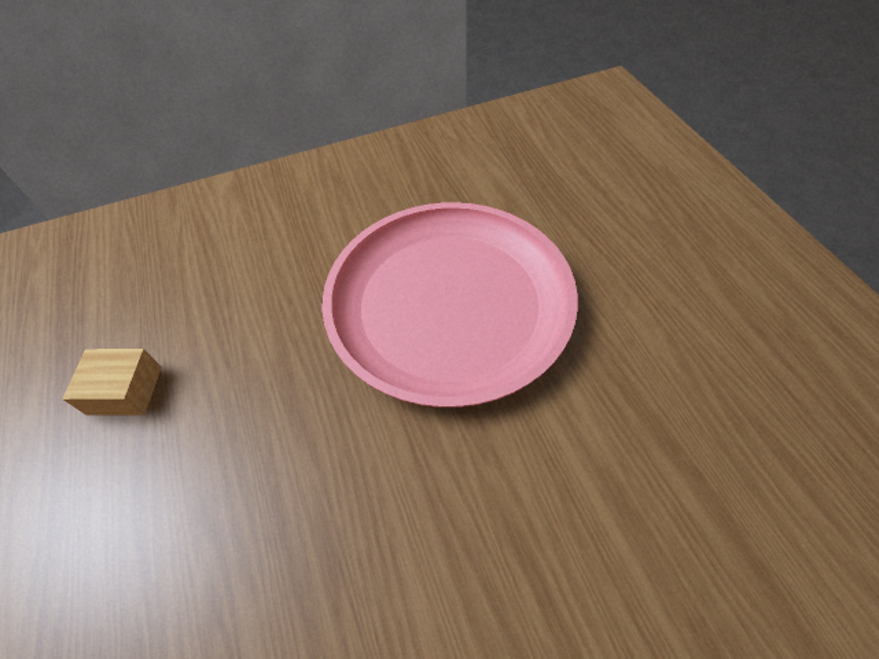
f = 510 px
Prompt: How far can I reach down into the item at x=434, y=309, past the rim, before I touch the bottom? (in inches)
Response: 0.4 in

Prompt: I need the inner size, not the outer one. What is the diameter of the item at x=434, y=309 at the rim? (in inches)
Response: 5.0 in

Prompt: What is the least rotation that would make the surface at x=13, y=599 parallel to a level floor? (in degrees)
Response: 0 degrees

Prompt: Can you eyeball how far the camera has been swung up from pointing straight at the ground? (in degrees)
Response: 34 degrees

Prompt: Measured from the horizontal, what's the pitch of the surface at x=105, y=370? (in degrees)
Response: 0 degrees

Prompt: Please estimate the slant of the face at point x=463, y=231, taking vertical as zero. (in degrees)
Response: 68 degrees

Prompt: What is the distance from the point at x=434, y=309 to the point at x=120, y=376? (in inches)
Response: 6.2 in

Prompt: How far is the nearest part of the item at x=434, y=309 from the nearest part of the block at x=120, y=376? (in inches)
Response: 3.5 in

